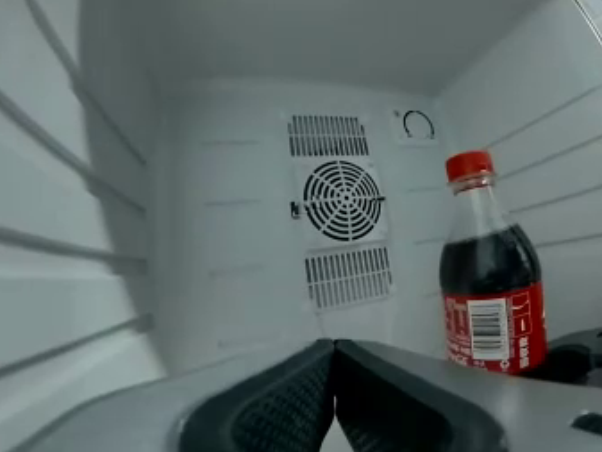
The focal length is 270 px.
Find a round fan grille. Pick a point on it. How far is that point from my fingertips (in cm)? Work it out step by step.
Where the fingertips would meet: at (351, 333), depth ~ 11.0 cm
Round fan grille: at (340, 193), depth ~ 27.2 cm
Ahead = object depth - fingertip depth = 27.2 - 11.0 = 16.2 cm
Right of the fingertips ~ 0.0 cm
Down from the fingertips ~ -7.0 cm
Distance = sqrt(ahead**2 + right**2 + down**2) = sqrt(16.2**2 + 0.0**2 + (-7.0)**2) = 17.6 cm
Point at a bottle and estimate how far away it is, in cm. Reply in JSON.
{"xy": [492, 268], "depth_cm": 13.3}
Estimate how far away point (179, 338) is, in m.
0.20
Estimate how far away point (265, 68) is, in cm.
25.4
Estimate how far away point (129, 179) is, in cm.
16.5
